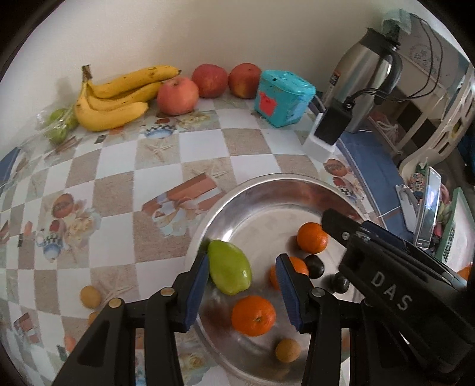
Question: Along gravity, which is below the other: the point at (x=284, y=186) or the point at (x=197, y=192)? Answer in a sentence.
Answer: The one that's lower is the point at (x=197, y=192).

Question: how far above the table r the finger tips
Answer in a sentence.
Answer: The fingertips are 2.3 in off the table.

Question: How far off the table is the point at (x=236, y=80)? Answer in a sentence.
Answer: Measured up from the table, the point at (x=236, y=80) is at 1.4 in.

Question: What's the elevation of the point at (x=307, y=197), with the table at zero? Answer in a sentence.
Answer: Relative to the table, the height of the point at (x=307, y=197) is 0.6 in.

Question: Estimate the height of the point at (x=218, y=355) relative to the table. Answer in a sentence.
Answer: The point at (x=218, y=355) is 1.3 in above the table.

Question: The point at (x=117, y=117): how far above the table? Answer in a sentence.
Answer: Measured up from the table, the point at (x=117, y=117) is at 0.8 in.

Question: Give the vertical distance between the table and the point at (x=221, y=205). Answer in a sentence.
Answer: The point at (x=221, y=205) is 1.3 in above the table.

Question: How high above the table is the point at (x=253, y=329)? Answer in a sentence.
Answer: The point at (x=253, y=329) is 1.2 in above the table.

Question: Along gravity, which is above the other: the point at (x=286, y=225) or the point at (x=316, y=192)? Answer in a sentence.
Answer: Of the point at (x=286, y=225) and the point at (x=316, y=192), the point at (x=316, y=192) is higher.

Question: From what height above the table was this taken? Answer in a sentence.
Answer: The camera is 7.5 in above the table.

